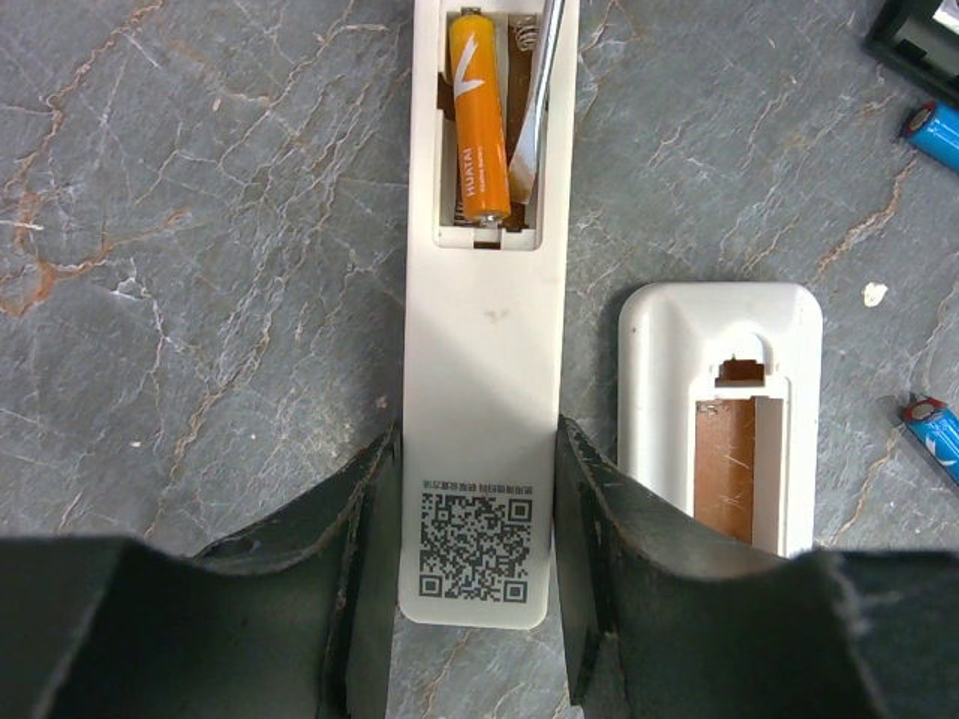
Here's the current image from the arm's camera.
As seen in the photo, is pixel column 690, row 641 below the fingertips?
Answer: yes
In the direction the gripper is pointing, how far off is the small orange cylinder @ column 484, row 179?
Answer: approx. 3.0 centimeters
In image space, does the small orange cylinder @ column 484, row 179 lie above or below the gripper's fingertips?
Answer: above
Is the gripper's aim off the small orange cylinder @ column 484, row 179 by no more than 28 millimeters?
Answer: no
